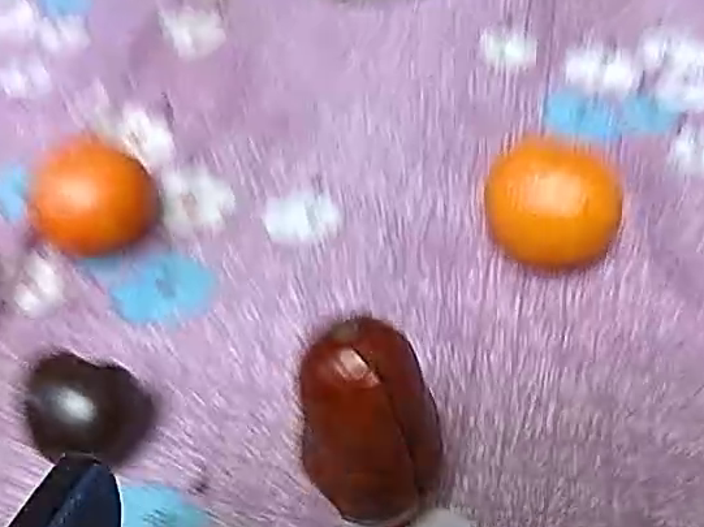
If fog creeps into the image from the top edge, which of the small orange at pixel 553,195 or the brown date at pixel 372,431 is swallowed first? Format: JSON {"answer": "the small orange"}
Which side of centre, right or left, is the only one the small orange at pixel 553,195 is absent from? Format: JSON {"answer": "left"}
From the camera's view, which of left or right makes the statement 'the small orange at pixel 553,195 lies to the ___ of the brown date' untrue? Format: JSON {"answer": "left"}
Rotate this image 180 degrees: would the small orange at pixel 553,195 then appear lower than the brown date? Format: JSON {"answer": "yes"}
